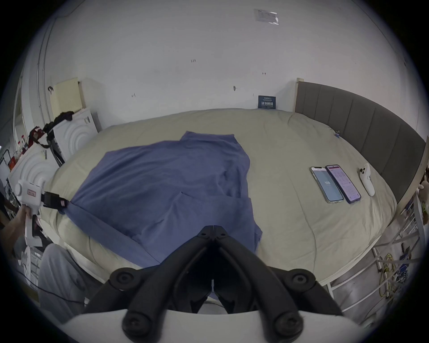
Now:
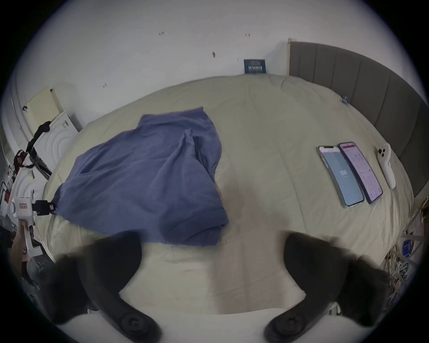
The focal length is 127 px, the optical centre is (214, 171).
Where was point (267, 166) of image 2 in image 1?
[278, 175]
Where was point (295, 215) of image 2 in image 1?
[296, 202]
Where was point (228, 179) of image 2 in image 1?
[255, 180]
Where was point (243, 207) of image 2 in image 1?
[265, 196]
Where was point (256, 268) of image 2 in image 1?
[276, 228]
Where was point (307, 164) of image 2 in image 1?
[303, 176]
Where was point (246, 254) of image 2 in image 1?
[270, 220]
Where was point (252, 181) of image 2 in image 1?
[270, 183]
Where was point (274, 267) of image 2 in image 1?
[287, 229]
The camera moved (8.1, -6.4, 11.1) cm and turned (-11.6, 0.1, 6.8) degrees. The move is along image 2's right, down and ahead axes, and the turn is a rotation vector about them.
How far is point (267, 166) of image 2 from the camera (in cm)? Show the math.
Same point in image 1: (278, 175)
Lens distortion: too large to triangulate
Depth by eye ≈ 20.2 cm
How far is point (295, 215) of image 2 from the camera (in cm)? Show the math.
Same point in image 1: (296, 202)
Lens distortion: too large to triangulate
Depth by eye ≈ 14.6 cm
